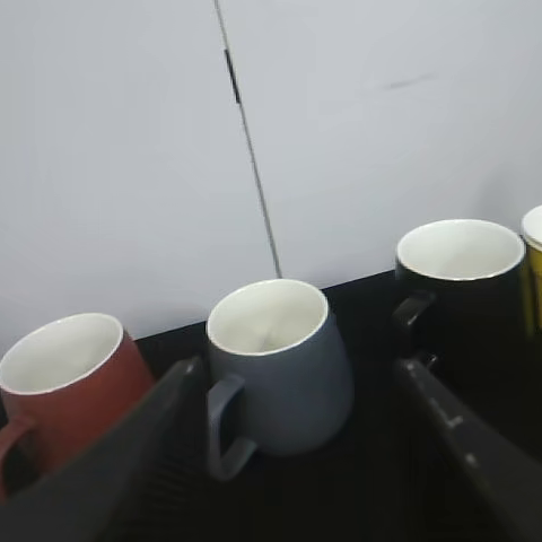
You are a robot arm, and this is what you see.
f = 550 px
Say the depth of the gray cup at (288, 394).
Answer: ~31.7 centimetres
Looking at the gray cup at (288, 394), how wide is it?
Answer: ~8.9 centimetres
